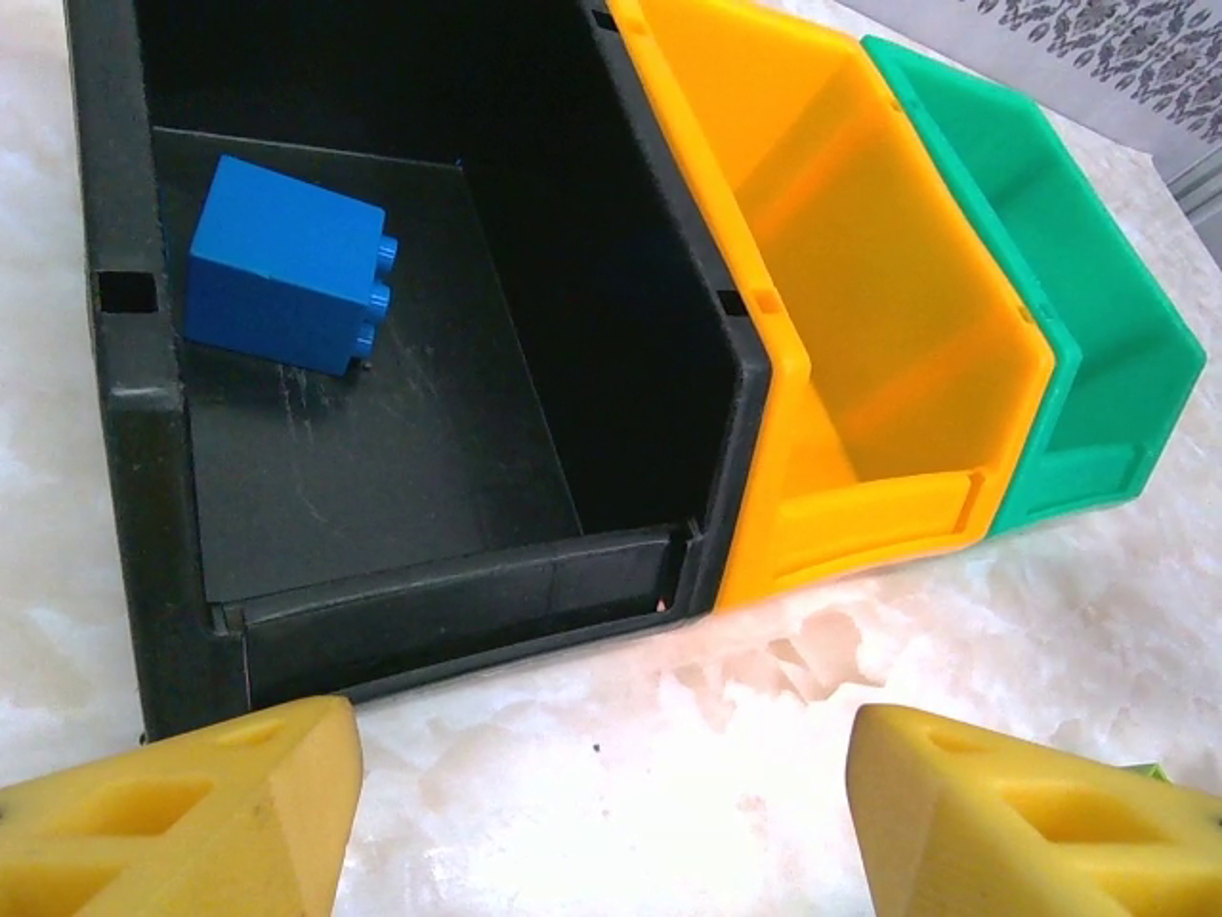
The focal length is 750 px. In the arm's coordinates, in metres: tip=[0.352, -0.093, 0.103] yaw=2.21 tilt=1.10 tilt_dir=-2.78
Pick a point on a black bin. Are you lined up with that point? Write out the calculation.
Black bin: at (516, 488)
Spot straight below the gripper: (403, 821)
Offset right in the picture ≈ 0.017 m
Offset up in the picture ≈ 0.083 m
Picture right, in the arm's axes = (cos(yaw), sin(yaw)) = (cos(2.21), sin(2.21)) = (-0.597, 0.803)
Picture up, in the arm's axes = (-sin(yaw), cos(yaw)) = (-0.803, -0.597)
Move = offset right * picture right + offset up * picture up = 0.017 * (-0.597, 0.803) + 0.083 * (-0.803, -0.597) = (-0.077, -0.036) m
Target = tip + move = (0.352, -0.093) + (-0.077, -0.036) = (0.275, -0.129) m
Distance to move = sqrt((-0.077)^2 + (-0.036)^2) = 0.085 m
Lined up (within 0.02 m)? 0.085 >= 0.02, so no
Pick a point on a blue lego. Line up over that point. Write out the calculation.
Blue lego: at (291, 266)
Spot straight below the gripper: (403, 821)
Offset right in the picture ≈ -0.053 m
Offset up in the picture ≈ 0.105 m
Picture right, in the arm's axes = (cos(yaw), sin(yaw)) = (cos(2.21), sin(2.21)) = (-0.597, 0.803)
Picture up, in the arm's axes = (-sin(yaw), cos(yaw)) = (-0.803, -0.597)
Move = offset right * picture right + offset up * picture up = -0.053 * (-0.597, 0.803) + 0.105 * (-0.803, -0.597) = (-0.053, -0.105) m
Target = tip + move = (0.352, -0.093) + (-0.053, -0.105) = (0.299, -0.198) m
Distance to move = sqrt((-0.053)^2 + (-0.105)^2) = 0.118 m
Lined up to begin with (within 0.02 m)? 0.118 >= 0.02, so no
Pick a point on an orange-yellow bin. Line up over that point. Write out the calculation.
Orange-yellow bin: at (909, 354)
Spot straight below the gripper: (403, 821)
Offset right in the picture ≈ 0.138 m
Offset up in the picture ≈ 0.149 m
Picture right, in the arm's axes = (cos(yaw), sin(yaw)) = (cos(2.21), sin(2.21)) = (-0.597, 0.803)
Picture up, in the arm's axes = (-sin(yaw), cos(yaw)) = (-0.803, -0.597)
Move = offset right * picture right + offset up * picture up = 0.138 * (-0.597, 0.803) + 0.149 * (-0.803, -0.597) = (-0.202, 0.022) m
Target = tip + move = (0.352, -0.093) + (-0.202, 0.022) = (0.150, -0.071) m
Distance to move = sqrt((-0.202)^2 + 0.022^2) = 0.203 m
Lined up to begin with (within 0.02 m)? 0.203 >= 0.02, so no
